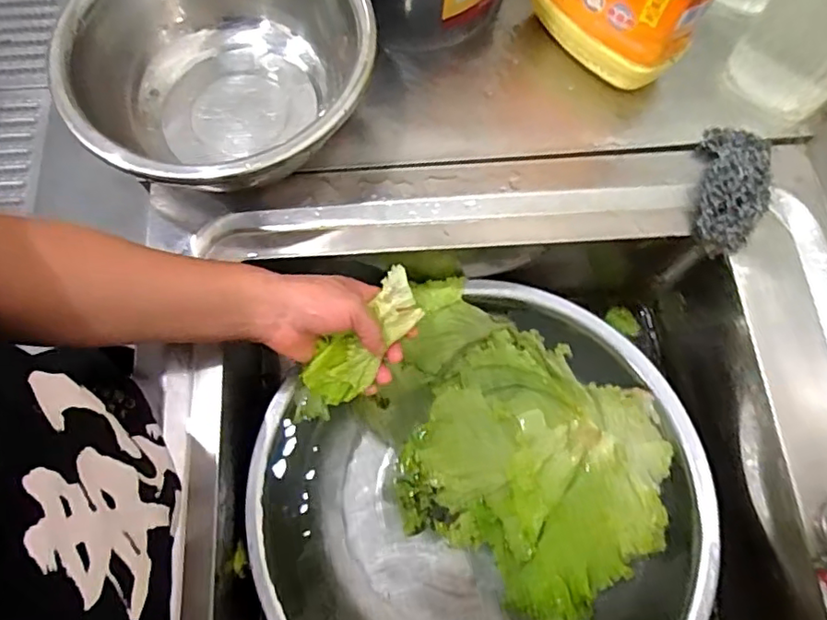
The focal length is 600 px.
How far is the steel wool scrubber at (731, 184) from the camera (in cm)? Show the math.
Endpoints: (737, 129), (727, 254)
Physical span ~ 9.8 cm
Span in pixels = sqrt((737 - 727)**2 + (254 - 129)**2) = 125 px
Distance = focal length * physical span / span in pixels = 600 * 9.8 / 125 = 47.0 cm
